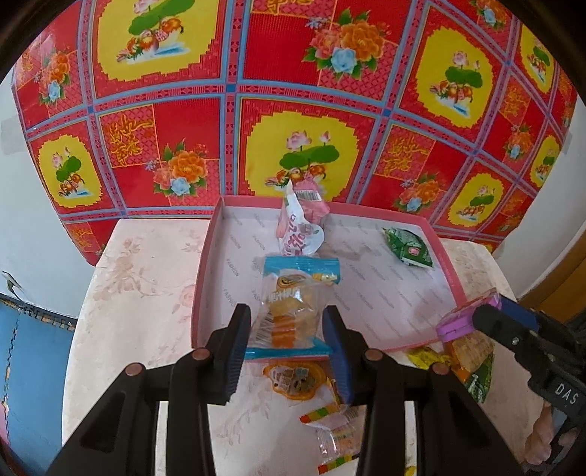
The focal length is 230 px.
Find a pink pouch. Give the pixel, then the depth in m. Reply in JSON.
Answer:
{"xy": [300, 228], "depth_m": 0.191}

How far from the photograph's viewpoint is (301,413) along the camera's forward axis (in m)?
0.139

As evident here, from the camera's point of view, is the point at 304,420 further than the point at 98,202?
No

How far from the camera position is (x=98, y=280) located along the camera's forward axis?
6.84 inches

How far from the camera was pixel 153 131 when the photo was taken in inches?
6.85

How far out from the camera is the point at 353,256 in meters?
0.258

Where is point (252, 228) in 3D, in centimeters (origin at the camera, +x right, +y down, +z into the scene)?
(-4.7, -1.1, 26.0)

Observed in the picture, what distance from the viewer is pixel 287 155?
0.220 m

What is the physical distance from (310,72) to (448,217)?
29.3 cm

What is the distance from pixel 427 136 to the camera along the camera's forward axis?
207mm

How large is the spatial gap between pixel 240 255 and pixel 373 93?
0.209m

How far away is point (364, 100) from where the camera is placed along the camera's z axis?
0.590ft

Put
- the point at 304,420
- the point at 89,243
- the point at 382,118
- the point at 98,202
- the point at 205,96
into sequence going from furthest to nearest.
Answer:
the point at 89,243, the point at 98,202, the point at 382,118, the point at 205,96, the point at 304,420

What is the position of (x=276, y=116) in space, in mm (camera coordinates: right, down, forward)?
(-14, -111, 189)

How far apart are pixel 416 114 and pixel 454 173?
0.110 metres

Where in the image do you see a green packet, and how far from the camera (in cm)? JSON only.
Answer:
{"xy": [408, 246], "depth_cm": 23.7}

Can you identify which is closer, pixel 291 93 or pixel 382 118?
pixel 291 93

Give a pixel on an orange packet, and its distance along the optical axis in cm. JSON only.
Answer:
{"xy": [294, 375], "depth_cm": 14.4}

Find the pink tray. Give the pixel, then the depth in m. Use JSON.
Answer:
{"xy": [205, 265], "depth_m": 0.194}

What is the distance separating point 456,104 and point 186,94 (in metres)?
0.272

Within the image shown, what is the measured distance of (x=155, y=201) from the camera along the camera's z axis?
237mm

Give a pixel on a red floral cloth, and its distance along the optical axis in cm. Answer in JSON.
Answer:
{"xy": [294, 107], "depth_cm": 18.3}
